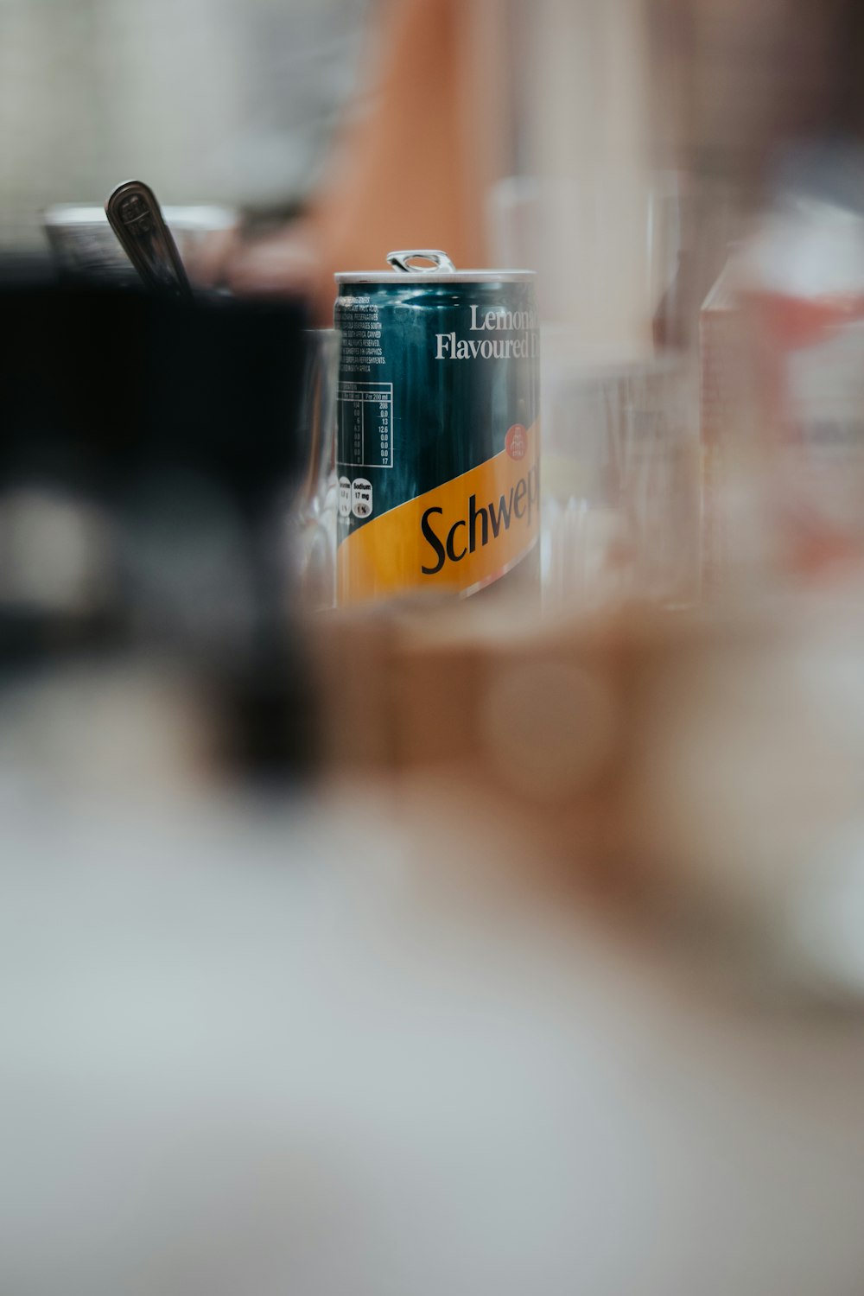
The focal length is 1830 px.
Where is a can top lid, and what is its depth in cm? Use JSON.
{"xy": [428, 271], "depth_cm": 48.0}
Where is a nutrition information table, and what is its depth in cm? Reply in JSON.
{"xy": [365, 424], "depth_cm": 48.0}
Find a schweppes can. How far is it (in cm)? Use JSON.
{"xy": [436, 428], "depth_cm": 47.3}
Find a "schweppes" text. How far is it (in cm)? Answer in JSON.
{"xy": [479, 521], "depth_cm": 47.3}
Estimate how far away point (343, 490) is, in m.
0.485
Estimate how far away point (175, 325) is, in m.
0.396
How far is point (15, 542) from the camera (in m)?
0.391
